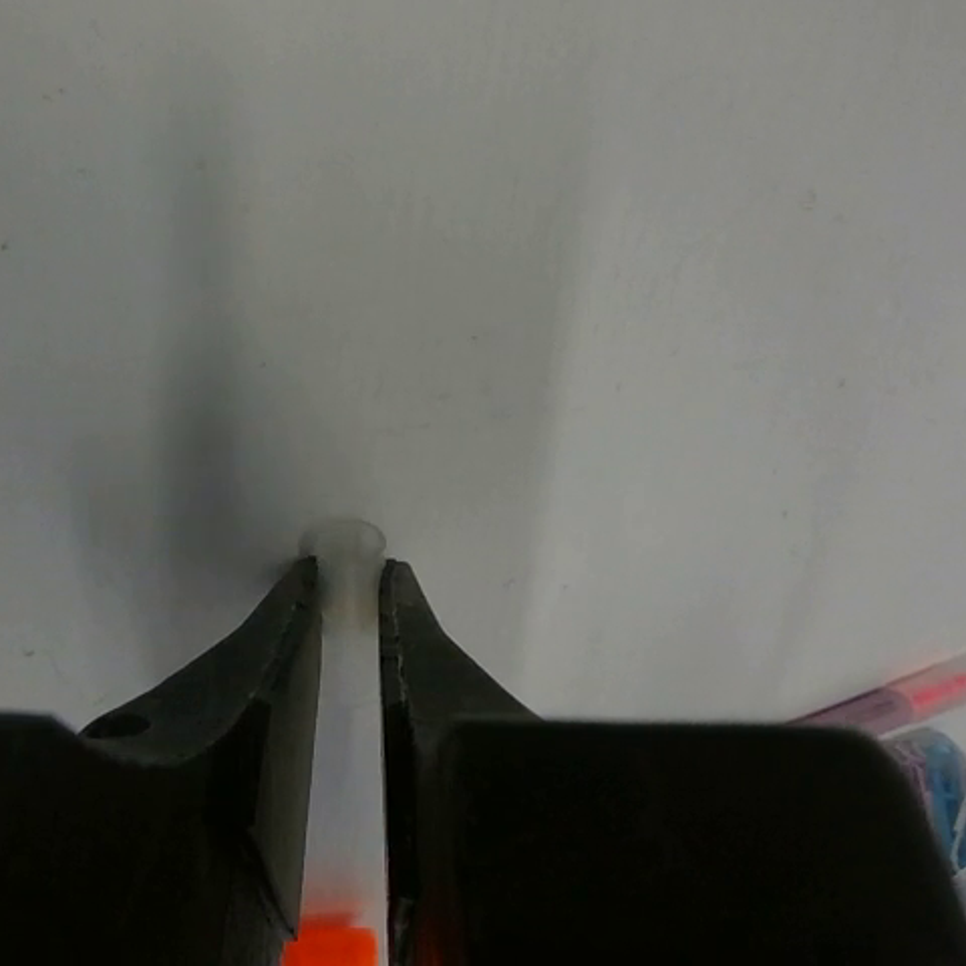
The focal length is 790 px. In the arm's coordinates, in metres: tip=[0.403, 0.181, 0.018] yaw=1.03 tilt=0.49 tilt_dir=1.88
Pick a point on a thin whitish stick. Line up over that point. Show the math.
Thin whitish stick: at (347, 665)
Spot straight below the gripper: (343, 564)
Error right in the image: about 0.000 m
Error up in the image: about -0.027 m
Image right, in the arm's axes = (cos(yaw), sin(yaw)) = (cos(1.03), sin(1.03)) = (0.515, 0.857)
Image up, in the arm's axes = (-sin(yaw), cos(yaw)) = (-0.857, 0.515)
Move = error right * image right + error up * image up = 0.000 * (0.515, 0.857) + (-0.027) * (-0.857, 0.515) = (0.023, -0.014) m
Target = tip + move = (0.403, 0.181) + (0.023, -0.014) = (0.426, 0.167) m
Length of the move = sqrt(0.023^2 + (-0.014)^2) = 0.027 m
Lined up before moving (within 0.02 m)? 0.027 >= 0.02, so no
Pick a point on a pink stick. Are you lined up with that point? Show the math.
Pink stick: at (906, 697)
Spot straight below the gripper: (343, 564)
Error right in the image: about 0.184 m
Error up in the image: about -0.095 m
Image right, in the arm's axes = (cos(yaw), sin(yaw)) = (cos(1.03), sin(1.03)) = (0.515, 0.857)
Image up, in the arm's axes = (-sin(yaw), cos(yaw)) = (-0.857, 0.515)
Move = error right * image right + error up * image up = 0.184 * (0.515, 0.857) + (-0.095) * (-0.857, 0.515) = (0.176, 0.109) m
Target = tip + move = (0.403, 0.181) + (0.176, 0.109) = (0.579, 0.290) m
Length of the move = sqrt(0.176^2 + 0.109^2) = 0.207 m
Lined up (within 0.02 m)? 0.207 >= 0.02, so no
